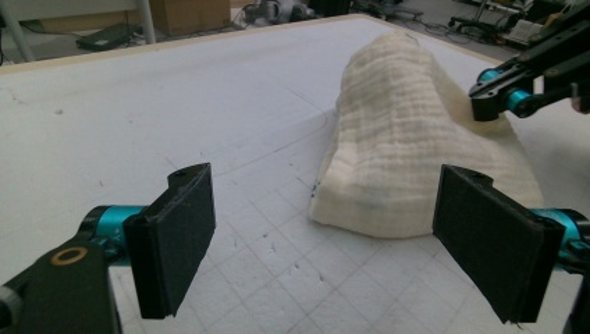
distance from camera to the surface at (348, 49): 17 in
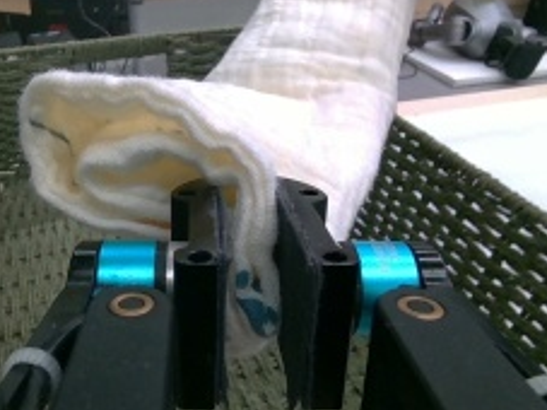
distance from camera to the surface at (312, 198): 4 in
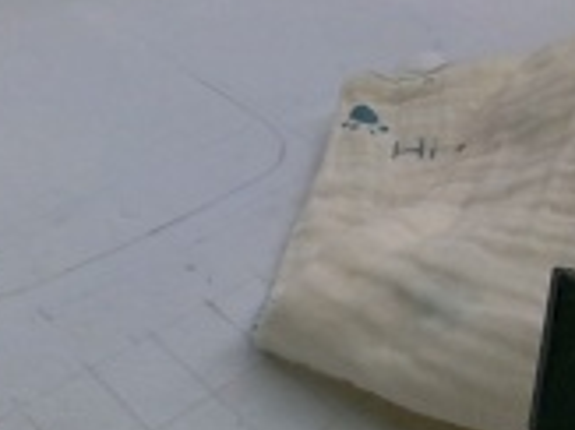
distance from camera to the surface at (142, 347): 8 in
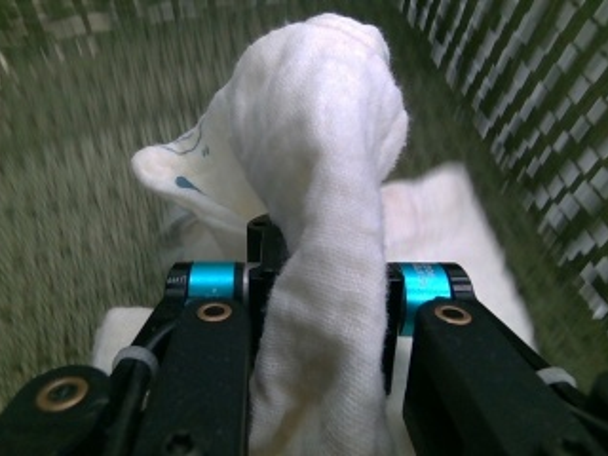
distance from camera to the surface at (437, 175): 8 in
